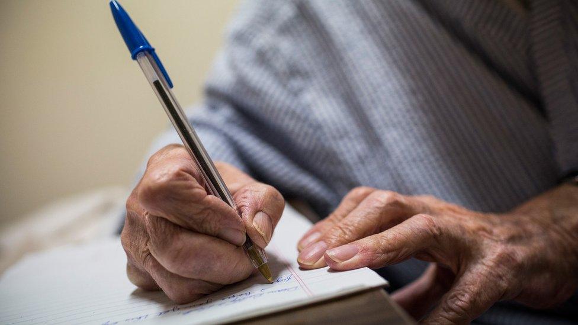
How long is the pen clip at [156, 61] at its longest point? -> 3.6 cm.
Not the length, the width: how wide is the transparent pen barrel? -> 0.7 cm.
I'd like the distance from the camera to the pen clip at [156, 61]. -> 29.1 cm.
